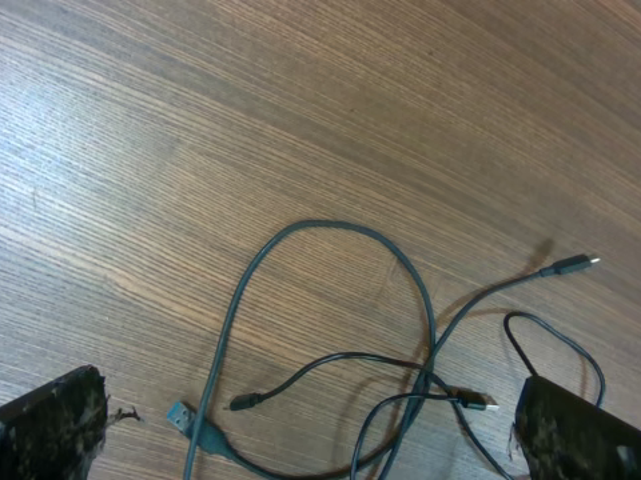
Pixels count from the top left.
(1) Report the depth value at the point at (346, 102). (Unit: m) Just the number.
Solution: 0.299
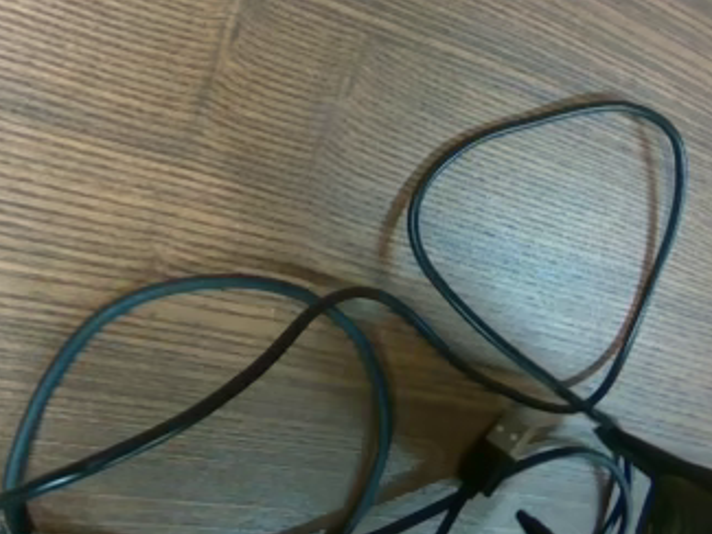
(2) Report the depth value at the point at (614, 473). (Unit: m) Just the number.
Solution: 0.296
